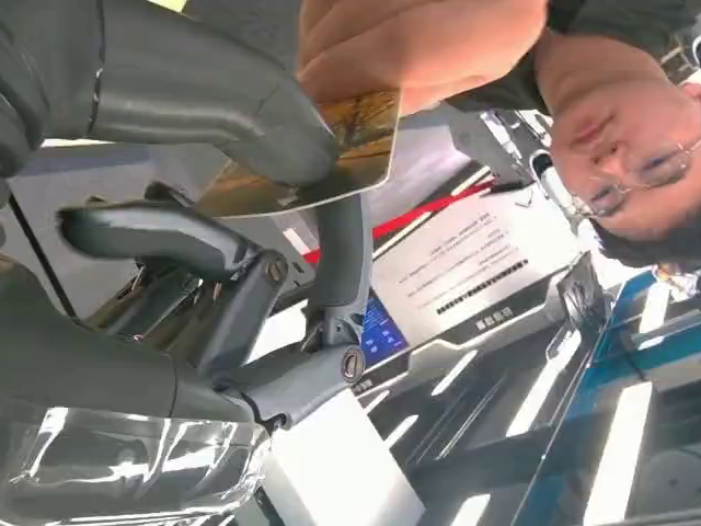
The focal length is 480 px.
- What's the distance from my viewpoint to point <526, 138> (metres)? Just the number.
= 1.85
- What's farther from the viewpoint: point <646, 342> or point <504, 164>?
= point <646, 342>
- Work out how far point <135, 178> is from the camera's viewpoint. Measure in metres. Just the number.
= 2.19
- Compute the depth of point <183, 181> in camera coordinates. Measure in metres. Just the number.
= 1.50
